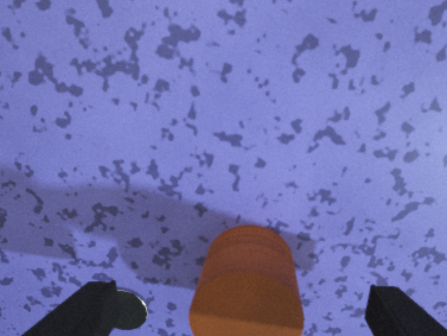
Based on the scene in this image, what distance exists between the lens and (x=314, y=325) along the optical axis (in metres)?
0.120

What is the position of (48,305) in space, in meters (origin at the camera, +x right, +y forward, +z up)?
(-0.080, 0.134, -0.064)

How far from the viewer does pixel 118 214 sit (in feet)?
0.380

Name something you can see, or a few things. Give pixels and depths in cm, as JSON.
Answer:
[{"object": "cylinder", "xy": [247, 297], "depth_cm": 8.3}, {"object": "coin", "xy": [130, 309], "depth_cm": 12.6}]

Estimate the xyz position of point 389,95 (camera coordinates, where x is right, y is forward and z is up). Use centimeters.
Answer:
(5.6, 9.1, 2.4)

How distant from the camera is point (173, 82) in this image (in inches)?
3.91

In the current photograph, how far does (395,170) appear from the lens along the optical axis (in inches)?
3.83

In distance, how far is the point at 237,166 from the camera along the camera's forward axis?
104 millimetres

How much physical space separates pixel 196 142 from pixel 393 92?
70 millimetres

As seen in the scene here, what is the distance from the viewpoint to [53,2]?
98 millimetres

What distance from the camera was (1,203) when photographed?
121mm

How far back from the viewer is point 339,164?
0.099 meters
